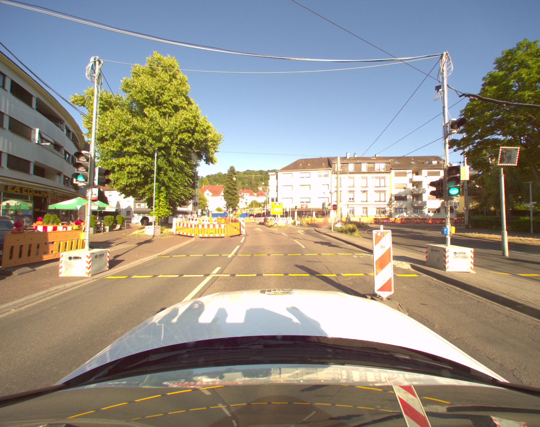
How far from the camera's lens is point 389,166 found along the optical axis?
4576 centimetres

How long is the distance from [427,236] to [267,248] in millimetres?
13789

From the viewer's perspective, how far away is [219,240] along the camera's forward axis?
43.0 feet

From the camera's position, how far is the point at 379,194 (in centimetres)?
4588

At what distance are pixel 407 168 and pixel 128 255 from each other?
174 ft

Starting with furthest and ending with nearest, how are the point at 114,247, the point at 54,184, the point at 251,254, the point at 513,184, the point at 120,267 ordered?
the point at 513,184
the point at 54,184
the point at 114,247
the point at 251,254
the point at 120,267

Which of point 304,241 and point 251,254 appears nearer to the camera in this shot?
point 251,254

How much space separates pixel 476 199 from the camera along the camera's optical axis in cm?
5169

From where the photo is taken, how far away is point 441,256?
5450mm

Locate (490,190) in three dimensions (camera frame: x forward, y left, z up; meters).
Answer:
(23.14, -24.80, 2.46)

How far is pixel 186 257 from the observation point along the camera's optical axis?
7719 millimetres

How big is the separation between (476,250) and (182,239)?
15.9 metres

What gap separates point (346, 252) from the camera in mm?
8374

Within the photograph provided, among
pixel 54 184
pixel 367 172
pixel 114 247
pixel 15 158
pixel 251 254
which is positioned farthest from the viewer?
pixel 367 172

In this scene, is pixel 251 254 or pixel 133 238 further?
pixel 133 238

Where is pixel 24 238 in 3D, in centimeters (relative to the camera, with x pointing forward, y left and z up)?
(584, 721, -74)

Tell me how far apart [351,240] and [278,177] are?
39.2 m

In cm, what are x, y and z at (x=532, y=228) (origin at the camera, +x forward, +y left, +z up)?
(1816, -2323, -145)

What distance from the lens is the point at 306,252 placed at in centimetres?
843

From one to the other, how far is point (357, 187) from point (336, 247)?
133ft

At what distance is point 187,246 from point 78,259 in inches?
213

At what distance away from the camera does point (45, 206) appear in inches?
713

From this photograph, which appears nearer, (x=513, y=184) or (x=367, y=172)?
(x=513, y=184)
